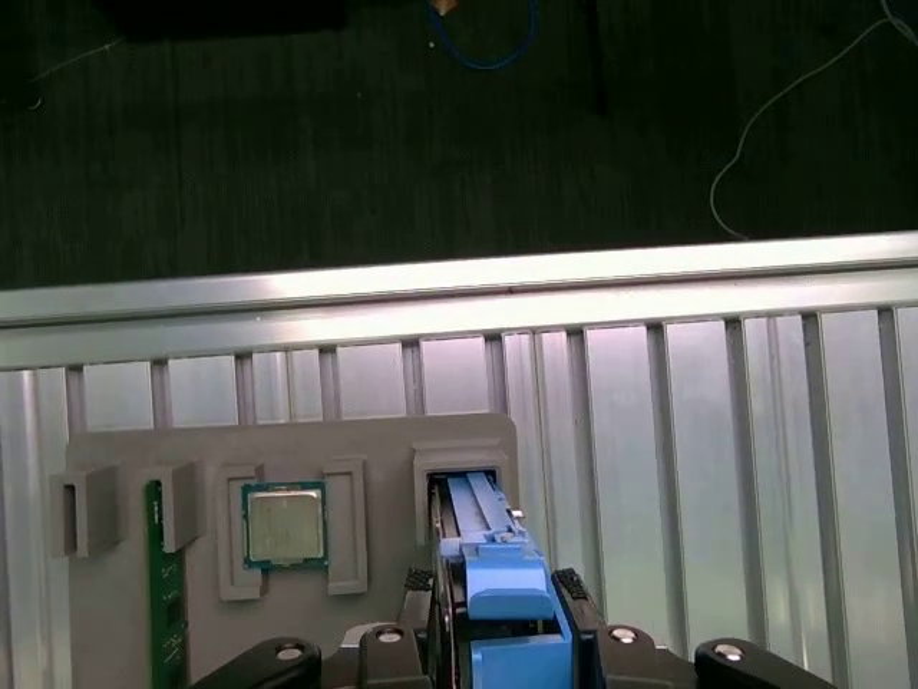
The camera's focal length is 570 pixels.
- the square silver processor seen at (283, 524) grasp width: 3.5 centimetres
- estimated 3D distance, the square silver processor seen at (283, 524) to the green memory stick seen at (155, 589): 5.6 centimetres
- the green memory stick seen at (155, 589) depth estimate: 23.2 centimetres
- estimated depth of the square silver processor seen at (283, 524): 24.6 centimetres
